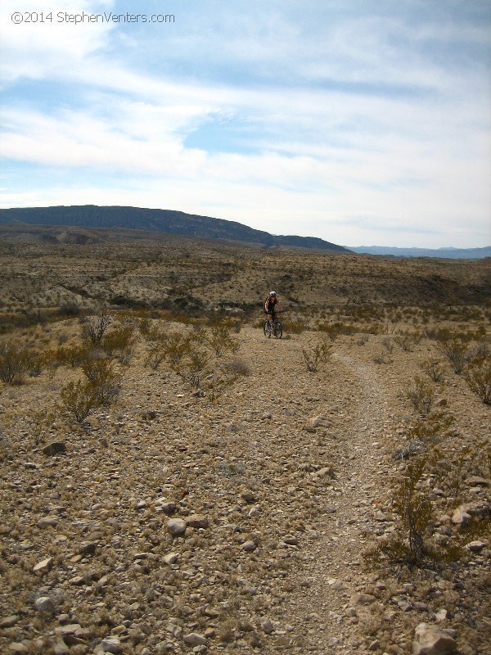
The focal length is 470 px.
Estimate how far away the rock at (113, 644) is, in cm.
419.5
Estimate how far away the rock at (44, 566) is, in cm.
503.9
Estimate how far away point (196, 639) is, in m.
4.375
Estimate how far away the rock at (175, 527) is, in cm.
593.8
